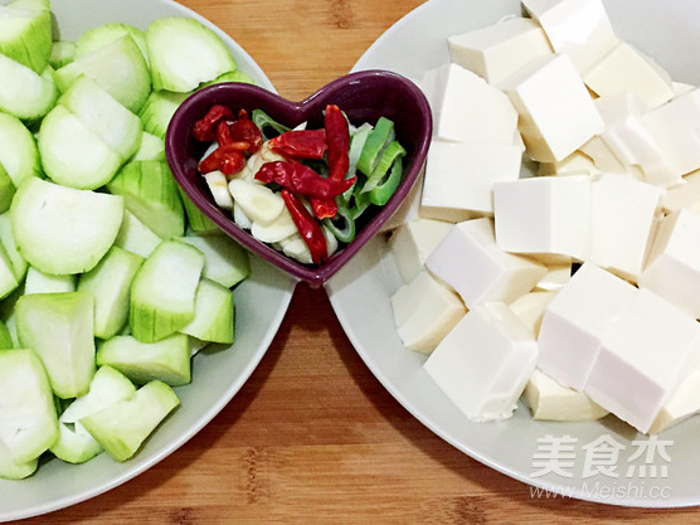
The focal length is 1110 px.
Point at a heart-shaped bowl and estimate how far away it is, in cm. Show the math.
Position in the image: (356, 107)
Endpoints: (173, 170), (429, 127)
Size in the image = sqrt((429 - 173)^2 + (170 - 127)^2) = 260 px
True size ≈ 10.0 cm
Depth = focal length * true size / size in the image = 1110 * 10.0 / 260 = 42.7 cm
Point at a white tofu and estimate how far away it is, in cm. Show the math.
Position in the image: (581, 324)
Endpoints: (554, 378), (606, 271)
Size in the image = sqrt((606 - 554)^2 + (378 - 271)^2) = 119 px
True size ≈ 4.5 cm
Depth = focal length * true size / size in the image = 1110 * 4.5 / 119 = 42.0 cm
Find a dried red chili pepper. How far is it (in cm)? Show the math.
Position in the image: (302, 179)
Endpoints: (259, 169), (348, 189)
Size in the image = sqrt((348 - 259)^2 + (189 - 169)^2) = 91 px
True size ≈ 3.3 cm
Depth = focal length * true size / size in the image = 1110 * 3.3 / 91 = 40.3 cm
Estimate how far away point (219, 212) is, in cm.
41.3
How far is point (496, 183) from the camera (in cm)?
43.8
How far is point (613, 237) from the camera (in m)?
0.431
